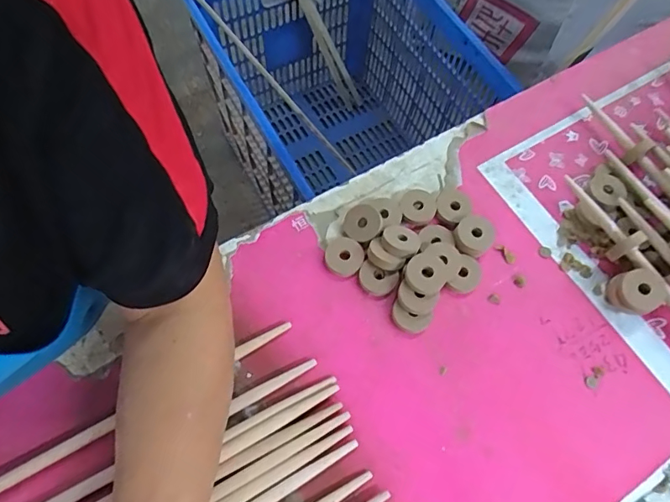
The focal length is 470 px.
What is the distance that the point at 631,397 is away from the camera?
0.394m

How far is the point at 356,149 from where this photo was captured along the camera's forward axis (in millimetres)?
1265

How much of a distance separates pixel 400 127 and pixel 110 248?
43.45 inches

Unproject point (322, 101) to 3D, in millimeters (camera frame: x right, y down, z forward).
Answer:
(-34, -419, 1326)

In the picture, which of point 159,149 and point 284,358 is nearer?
point 159,149

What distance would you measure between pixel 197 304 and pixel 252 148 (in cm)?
69.8

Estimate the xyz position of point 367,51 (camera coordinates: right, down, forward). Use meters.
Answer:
(0.088, -0.540, 1.278)

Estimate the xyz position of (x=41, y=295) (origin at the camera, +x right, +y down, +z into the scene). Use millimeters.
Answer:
(-163, 25, 262)

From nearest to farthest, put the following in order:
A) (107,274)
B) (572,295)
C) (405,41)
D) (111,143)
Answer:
(111,143) → (107,274) → (572,295) → (405,41)

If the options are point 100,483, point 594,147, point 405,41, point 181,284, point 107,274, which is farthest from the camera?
point 405,41

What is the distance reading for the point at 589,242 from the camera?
447 mm

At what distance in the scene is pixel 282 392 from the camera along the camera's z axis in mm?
384

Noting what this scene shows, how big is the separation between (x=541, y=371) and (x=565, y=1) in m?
0.999

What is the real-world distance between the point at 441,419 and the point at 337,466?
0.092 metres

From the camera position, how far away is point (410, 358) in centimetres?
40.4

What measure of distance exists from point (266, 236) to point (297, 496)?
8.68 inches

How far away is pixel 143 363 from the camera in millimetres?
321

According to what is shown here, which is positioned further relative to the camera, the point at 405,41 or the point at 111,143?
the point at 405,41

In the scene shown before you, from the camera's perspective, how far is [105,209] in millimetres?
242

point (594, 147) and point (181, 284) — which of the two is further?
point (594, 147)

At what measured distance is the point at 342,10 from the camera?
1.184 meters

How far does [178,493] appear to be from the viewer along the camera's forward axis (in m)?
0.296

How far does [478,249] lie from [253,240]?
0.208 metres
